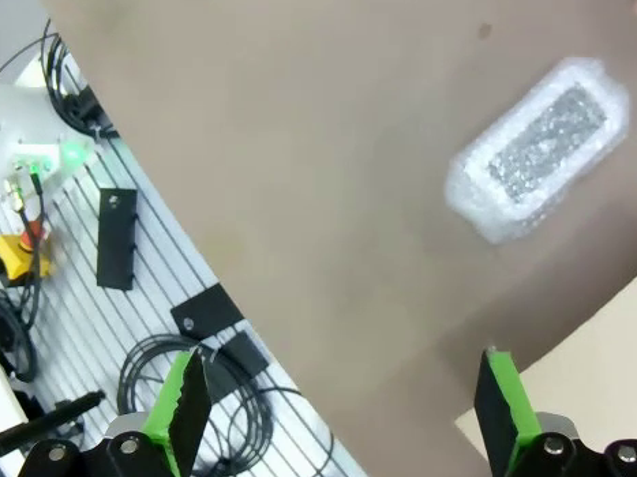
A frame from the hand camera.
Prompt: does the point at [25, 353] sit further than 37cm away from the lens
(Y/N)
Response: Y.

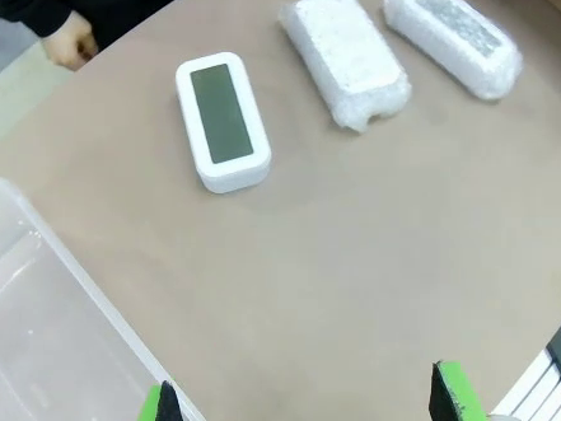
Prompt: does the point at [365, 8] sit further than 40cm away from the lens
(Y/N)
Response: Y.

